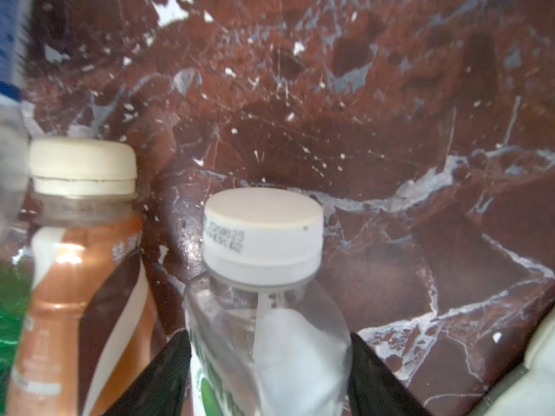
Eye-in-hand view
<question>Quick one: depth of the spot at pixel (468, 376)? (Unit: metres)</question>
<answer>0.165 m</answer>
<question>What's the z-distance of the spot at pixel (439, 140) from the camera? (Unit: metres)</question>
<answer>0.115 m</answer>
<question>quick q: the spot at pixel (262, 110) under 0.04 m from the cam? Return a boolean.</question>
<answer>false</answer>
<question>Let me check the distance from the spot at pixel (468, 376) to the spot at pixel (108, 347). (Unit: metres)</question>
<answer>0.216 m</answer>
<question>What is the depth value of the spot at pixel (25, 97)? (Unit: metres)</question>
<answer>0.092 m</answer>
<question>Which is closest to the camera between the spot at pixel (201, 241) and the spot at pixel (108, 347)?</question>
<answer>the spot at pixel (108, 347)</answer>
